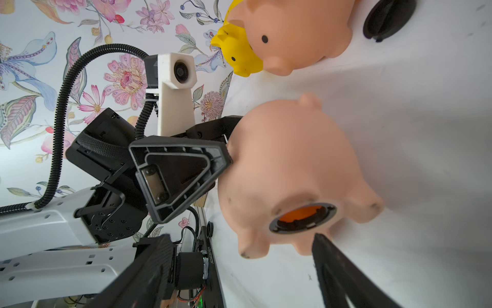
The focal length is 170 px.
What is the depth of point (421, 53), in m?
0.116
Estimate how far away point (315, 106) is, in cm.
11.4
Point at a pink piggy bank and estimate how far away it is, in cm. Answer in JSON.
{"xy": [296, 31], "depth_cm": 14.4}
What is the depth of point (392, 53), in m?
0.131
